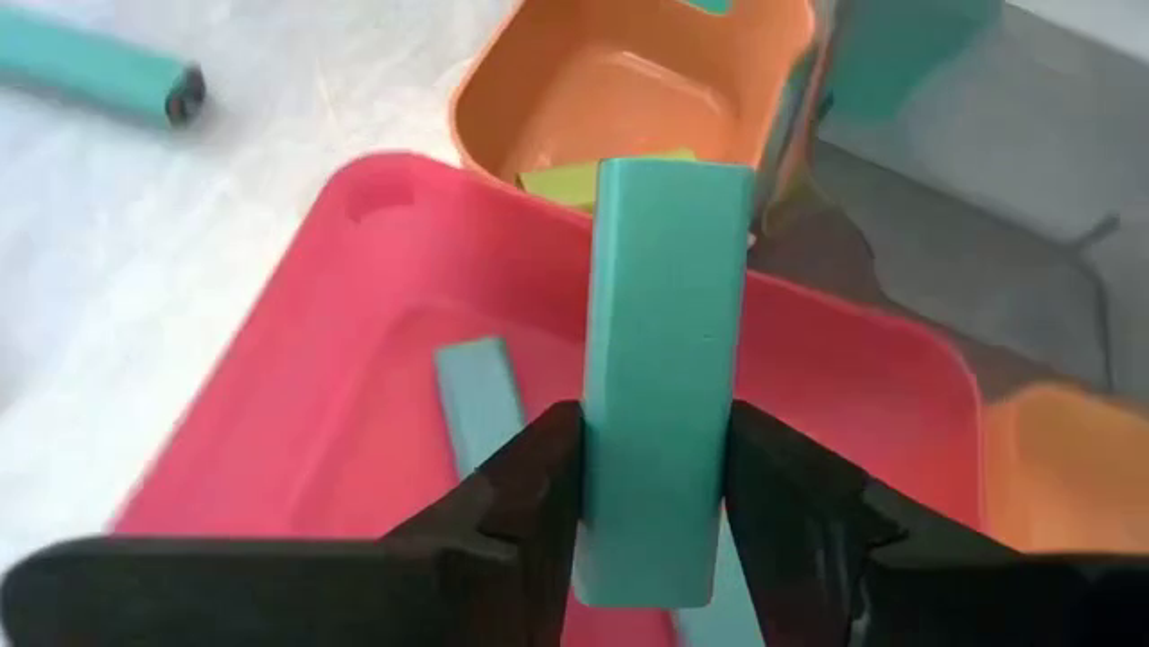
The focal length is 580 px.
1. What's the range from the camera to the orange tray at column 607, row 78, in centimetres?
~28 cm
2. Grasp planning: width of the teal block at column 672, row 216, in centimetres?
~2 cm
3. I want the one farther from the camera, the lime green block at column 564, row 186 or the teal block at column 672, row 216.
The lime green block
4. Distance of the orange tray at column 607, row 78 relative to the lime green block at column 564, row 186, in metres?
~0.09 m
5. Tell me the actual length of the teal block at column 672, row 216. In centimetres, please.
~7 cm
